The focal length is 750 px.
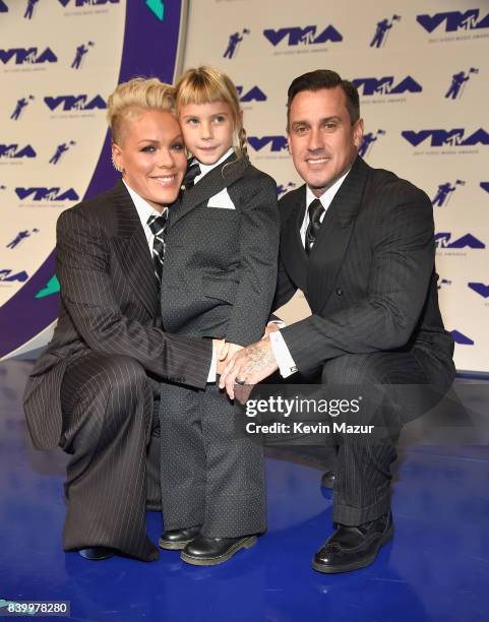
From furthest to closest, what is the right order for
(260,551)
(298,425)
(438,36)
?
1. (438,36)
2. (298,425)
3. (260,551)

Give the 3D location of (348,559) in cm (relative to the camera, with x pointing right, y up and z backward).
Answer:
(29, -70, -212)

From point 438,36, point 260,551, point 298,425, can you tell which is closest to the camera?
point 260,551

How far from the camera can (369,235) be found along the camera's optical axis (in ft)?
8.05

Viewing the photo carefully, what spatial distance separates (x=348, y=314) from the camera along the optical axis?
2.29 meters

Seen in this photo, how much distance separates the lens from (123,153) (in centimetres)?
246

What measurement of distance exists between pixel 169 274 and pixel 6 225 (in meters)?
4.18

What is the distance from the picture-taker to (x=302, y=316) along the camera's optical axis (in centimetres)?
542

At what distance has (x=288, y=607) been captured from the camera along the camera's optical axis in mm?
1927

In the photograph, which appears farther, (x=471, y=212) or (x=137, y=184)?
(x=471, y=212)

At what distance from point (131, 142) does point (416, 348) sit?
1.15 m

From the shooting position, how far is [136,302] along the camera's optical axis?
2393 millimetres

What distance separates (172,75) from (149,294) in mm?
3541

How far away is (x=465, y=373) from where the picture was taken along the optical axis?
4.93 m

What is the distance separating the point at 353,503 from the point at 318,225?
37.9 inches

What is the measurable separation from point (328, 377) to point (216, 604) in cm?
73

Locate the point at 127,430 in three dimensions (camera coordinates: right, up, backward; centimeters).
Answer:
(-34, -35, -219)

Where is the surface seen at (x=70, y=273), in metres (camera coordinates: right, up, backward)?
(-0.54, 0.12, -2.35)

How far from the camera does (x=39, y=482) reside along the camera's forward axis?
2842 millimetres

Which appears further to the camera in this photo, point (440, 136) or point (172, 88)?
point (440, 136)

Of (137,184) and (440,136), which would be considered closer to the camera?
(137,184)

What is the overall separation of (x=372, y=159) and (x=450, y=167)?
0.55 m

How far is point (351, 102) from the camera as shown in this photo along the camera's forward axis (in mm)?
2623
